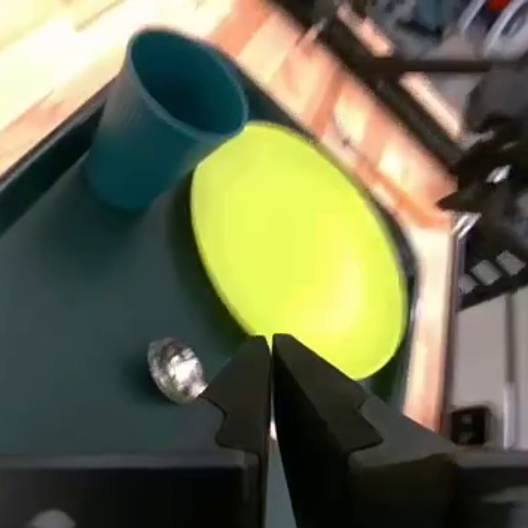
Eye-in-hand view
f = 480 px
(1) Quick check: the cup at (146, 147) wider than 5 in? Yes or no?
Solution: No.
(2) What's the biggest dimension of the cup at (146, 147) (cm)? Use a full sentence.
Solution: The object referred to as the cup at (146, 147) is roughly 11.9 cm long.
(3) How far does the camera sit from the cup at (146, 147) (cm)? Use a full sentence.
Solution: The z-distance from the camera to the cup at (146, 147) is 27.9 cm.
